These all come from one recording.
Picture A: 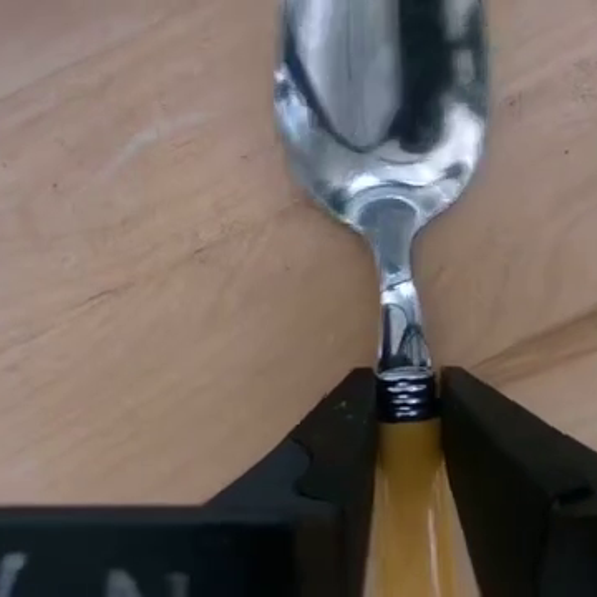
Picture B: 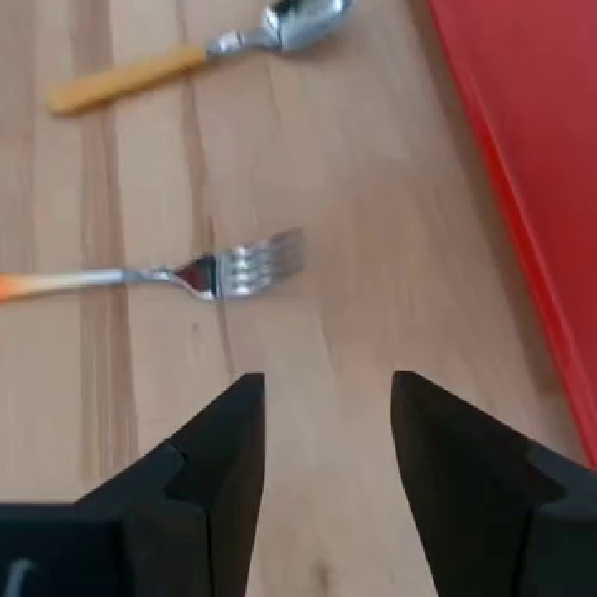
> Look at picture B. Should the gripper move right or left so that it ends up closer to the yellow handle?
left
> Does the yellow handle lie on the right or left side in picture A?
right
